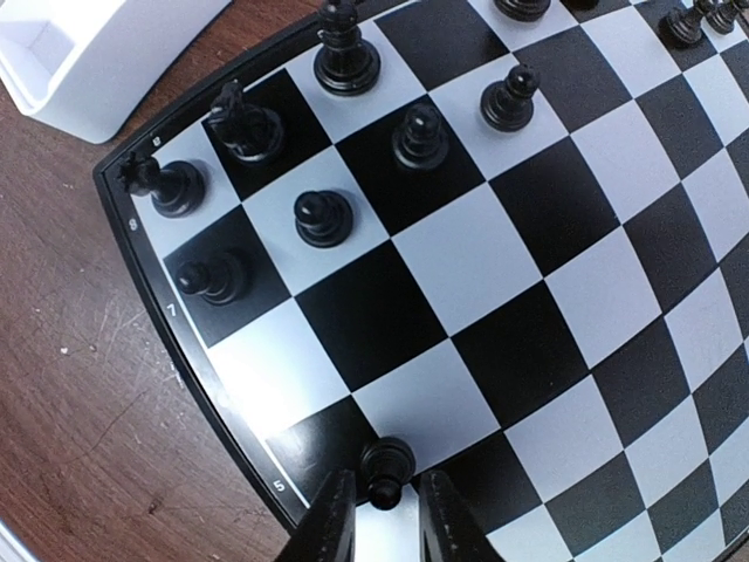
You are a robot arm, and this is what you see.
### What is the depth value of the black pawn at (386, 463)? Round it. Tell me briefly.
Around 10 cm.

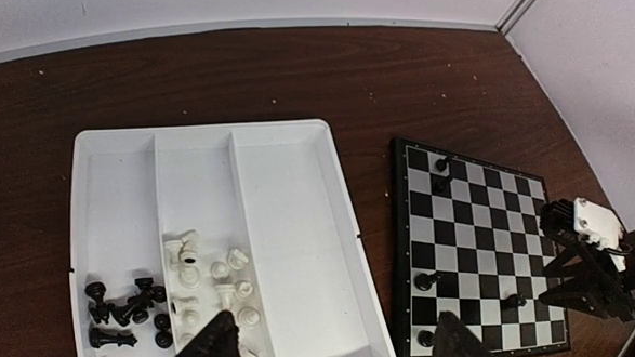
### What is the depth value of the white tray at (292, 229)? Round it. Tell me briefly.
Around 36 cm.

